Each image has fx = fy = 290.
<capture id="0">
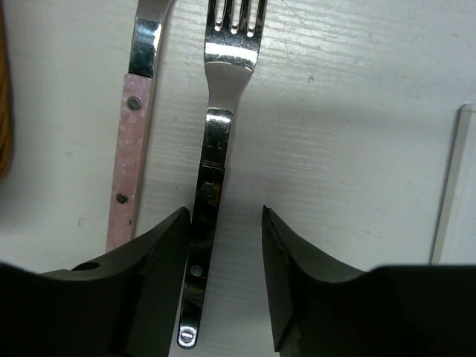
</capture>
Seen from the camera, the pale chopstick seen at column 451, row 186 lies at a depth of 143mm.
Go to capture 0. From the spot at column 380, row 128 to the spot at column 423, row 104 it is 21mm.
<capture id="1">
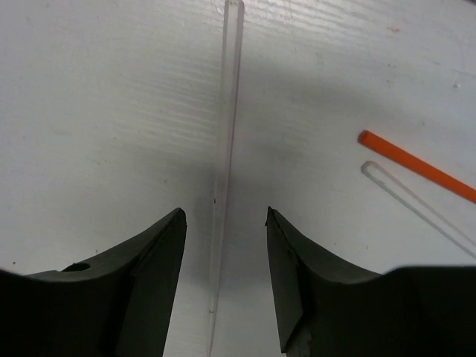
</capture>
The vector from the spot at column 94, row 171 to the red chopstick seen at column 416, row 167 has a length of 173mm.
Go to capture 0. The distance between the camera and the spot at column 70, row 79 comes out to 134mm.
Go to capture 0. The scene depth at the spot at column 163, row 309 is 102mm.
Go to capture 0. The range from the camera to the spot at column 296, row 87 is 132mm.
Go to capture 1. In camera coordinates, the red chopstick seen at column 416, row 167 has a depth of 149mm.
